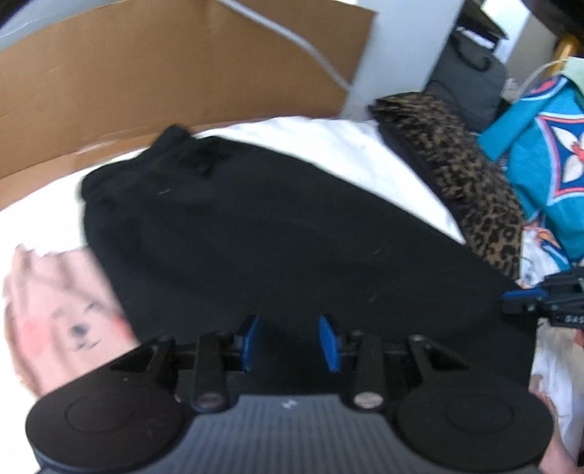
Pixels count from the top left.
The camera depth at the surface at 283,257 is 0.232 m.
The surface at 75,367 and the surface at 139,96 differ in depth, and the closer of them is the surface at 75,367.
In camera coordinates, the surface at 207,185 has a depth of 0.230 m.
The Euclidean distance from the surface at 283,257 to the surface at 207,185 measures 0.095 m.
